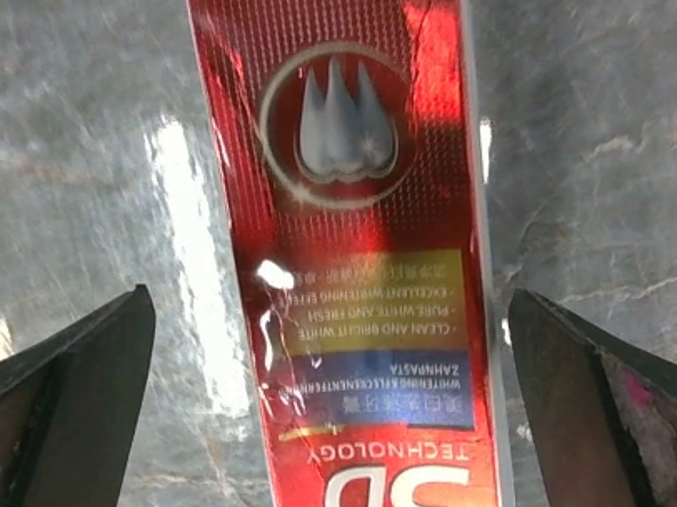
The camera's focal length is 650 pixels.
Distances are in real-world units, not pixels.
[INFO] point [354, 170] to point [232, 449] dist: 11.1cm
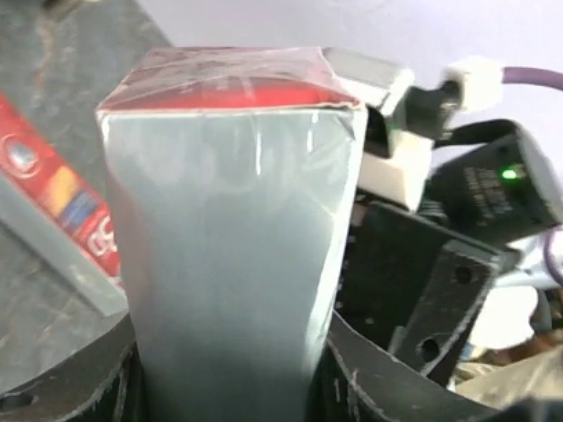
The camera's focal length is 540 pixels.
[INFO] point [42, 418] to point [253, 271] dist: 3.8cm
